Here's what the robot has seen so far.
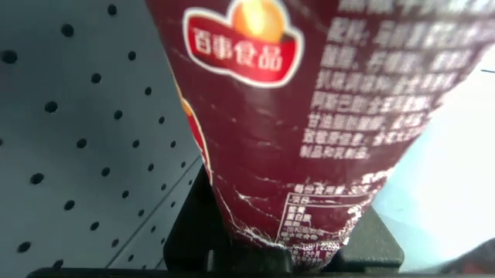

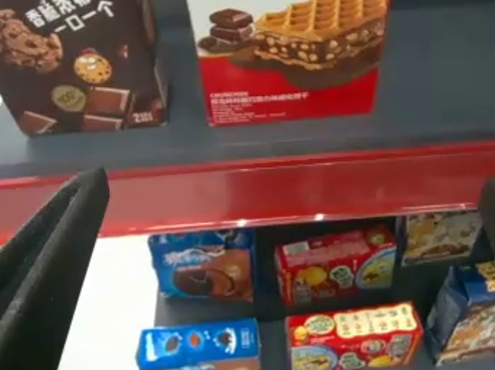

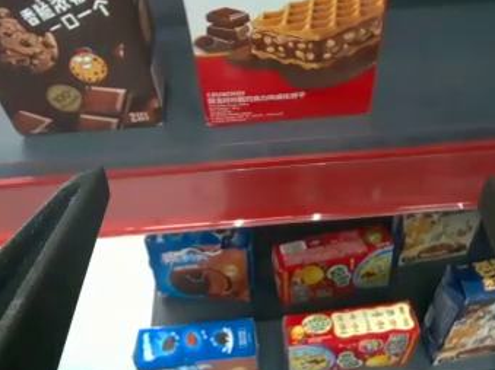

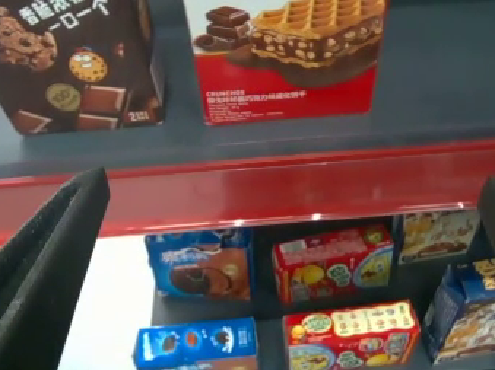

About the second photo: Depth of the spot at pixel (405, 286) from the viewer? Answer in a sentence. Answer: From the lens, the spot at pixel (405, 286) is about 24.7 inches away.
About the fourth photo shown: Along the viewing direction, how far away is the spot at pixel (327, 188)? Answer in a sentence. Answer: From the lens, the spot at pixel (327, 188) is about 10.4 inches away.
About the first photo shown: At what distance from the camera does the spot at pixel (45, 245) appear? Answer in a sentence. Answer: The distance from the camera to the spot at pixel (45, 245) is 5.1 inches.
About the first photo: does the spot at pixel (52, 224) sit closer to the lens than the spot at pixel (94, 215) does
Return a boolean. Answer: true
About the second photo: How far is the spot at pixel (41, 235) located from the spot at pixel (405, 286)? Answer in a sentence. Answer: Going straight from the spot at pixel (41, 235) to the spot at pixel (405, 286) covers 23.5 inches.
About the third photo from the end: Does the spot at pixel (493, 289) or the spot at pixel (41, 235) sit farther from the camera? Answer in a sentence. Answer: Of the pair the spot at pixel (493, 289) and the spot at pixel (41, 235), the one farther out is the spot at pixel (493, 289).
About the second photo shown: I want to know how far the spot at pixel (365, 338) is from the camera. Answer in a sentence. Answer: From the lens, the spot at pixel (365, 338) is about 20.2 inches away.
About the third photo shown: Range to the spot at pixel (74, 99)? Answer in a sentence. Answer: Looking through the camera, the spot at pixel (74, 99) is about 10.4 inches away.
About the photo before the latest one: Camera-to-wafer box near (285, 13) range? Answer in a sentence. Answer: The camera depth at the wafer box near (285, 13) is 9.2 inches.
